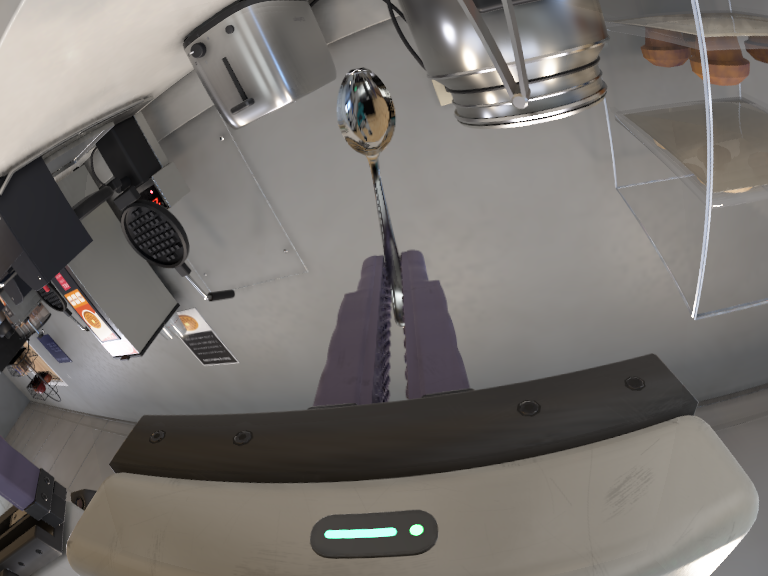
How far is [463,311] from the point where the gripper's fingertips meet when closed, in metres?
0.875

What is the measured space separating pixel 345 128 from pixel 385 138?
21 mm

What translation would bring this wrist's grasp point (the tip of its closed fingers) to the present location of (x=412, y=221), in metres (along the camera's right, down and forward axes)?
(0.061, -0.150, 0.698)

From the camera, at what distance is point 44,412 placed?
10.655 ft

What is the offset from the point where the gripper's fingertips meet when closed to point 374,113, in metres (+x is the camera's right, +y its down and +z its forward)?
(-0.011, -0.080, -0.026)

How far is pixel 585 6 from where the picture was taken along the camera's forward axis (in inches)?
11.69

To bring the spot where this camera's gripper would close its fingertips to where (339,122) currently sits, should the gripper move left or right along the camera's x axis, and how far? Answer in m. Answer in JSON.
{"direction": "left", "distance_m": 0.028}

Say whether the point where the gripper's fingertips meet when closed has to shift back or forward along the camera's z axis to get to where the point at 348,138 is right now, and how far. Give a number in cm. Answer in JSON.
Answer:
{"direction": "back", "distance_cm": 2.7}

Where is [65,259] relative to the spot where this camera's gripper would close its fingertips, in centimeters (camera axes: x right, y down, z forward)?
(-53.5, -4.0, 28.2)

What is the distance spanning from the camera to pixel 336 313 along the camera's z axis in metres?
1.158

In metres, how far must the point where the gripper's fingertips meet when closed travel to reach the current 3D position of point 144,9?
0.362

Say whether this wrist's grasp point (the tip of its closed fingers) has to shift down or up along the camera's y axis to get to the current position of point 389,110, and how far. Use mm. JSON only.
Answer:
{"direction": "up", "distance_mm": 80}

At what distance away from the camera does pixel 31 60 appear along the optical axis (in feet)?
0.617

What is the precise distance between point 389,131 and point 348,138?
21 millimetres

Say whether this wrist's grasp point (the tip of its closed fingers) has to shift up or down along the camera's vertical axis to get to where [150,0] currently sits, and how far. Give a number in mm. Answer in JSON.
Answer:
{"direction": "up", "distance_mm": 264}

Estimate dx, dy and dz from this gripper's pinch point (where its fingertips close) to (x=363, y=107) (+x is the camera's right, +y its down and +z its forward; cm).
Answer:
(-1.7, -8.4, -2.7)

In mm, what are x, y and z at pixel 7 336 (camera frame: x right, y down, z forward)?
(-2294, 296, 1551)

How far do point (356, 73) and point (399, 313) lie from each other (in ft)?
0.424

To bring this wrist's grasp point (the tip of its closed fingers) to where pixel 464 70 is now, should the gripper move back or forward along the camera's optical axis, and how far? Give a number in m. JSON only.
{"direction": "forward", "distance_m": 0.163}

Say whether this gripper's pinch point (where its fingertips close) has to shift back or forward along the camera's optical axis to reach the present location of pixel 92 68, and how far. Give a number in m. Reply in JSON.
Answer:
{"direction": "forward", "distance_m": 0.105}
